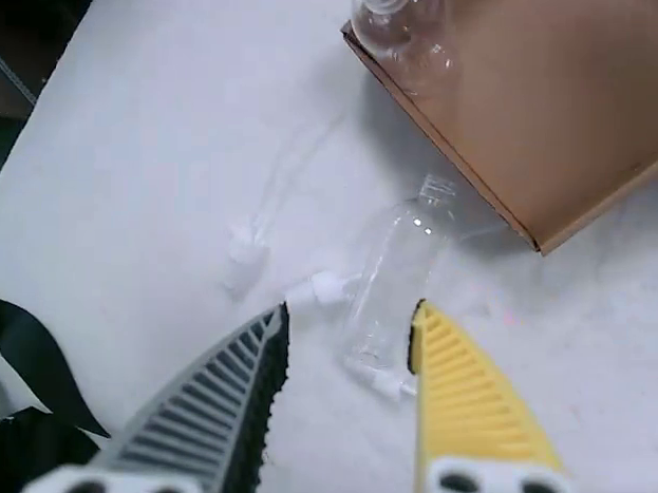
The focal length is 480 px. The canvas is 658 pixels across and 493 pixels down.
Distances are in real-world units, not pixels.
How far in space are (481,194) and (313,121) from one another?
0.370ft

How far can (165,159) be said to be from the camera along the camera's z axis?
326mm

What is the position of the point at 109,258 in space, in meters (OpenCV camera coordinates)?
(-0.161, 0.008, 0.348)

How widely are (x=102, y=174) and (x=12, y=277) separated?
0.12m

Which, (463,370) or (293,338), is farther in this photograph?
(293,338)

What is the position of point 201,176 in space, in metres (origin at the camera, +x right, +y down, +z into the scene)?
(-0.086, -0.047, 0.321)

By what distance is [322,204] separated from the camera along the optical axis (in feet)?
0.98

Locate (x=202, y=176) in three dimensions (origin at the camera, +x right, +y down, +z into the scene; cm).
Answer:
(-8.6, -4.7, 32.1)

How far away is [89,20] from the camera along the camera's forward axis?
0.33m

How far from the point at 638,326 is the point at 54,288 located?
388mm

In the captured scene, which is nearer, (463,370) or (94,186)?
(463,370)

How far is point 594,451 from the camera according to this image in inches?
10.41

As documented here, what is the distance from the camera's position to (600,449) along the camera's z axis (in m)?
0.26

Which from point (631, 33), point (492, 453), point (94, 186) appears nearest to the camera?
point (492, 453)

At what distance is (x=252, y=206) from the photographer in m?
0.31

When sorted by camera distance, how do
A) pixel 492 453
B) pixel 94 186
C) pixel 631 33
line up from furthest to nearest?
1. pixel 94 186
2. pixel 631 33
3. pixel 492 453

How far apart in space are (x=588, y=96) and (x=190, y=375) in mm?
245

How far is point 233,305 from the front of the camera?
32.6 cm

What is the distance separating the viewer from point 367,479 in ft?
1.00

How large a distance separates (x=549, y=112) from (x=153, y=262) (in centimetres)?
26.8

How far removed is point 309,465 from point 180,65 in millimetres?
276

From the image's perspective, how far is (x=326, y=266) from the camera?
0.992ft
